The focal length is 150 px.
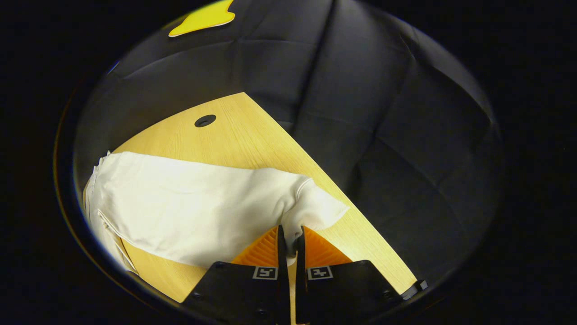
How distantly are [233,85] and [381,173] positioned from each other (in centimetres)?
60.1

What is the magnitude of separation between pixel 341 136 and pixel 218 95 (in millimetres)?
456

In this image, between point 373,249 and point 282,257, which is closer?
point 282,257

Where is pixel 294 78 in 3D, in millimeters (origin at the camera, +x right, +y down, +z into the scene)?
(17, -353, 428)

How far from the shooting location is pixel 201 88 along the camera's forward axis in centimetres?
30.4

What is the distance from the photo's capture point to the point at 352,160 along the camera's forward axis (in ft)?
1.743

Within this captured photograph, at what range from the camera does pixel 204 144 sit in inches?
9.63

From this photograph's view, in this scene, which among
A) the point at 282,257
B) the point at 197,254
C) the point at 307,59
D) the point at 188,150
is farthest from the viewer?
the point at 307,59

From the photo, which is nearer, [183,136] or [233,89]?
[183,136]

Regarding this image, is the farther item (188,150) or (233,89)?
(233,89)

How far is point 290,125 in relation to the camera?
1.890ft

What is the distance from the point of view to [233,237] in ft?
0.450

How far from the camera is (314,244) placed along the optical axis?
0.095 m

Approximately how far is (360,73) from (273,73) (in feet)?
0.923

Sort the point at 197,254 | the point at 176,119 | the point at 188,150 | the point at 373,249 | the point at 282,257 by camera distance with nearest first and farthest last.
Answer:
the point at 282,257, the point at 197,254, the point at 373,249, the point at 188,150, the point at 176,119

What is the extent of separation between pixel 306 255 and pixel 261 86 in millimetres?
516

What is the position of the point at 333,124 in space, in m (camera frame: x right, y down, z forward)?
(0.160, -0.169, 0.486)

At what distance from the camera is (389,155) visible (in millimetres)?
412

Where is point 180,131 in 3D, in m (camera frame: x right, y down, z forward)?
(-0.262, -0.096, 0.266)

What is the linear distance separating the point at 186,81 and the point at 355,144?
0.608 m

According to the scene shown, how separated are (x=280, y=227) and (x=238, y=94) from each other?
45.2 centimetres

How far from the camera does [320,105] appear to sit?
0.454m

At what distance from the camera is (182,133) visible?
26.1cm
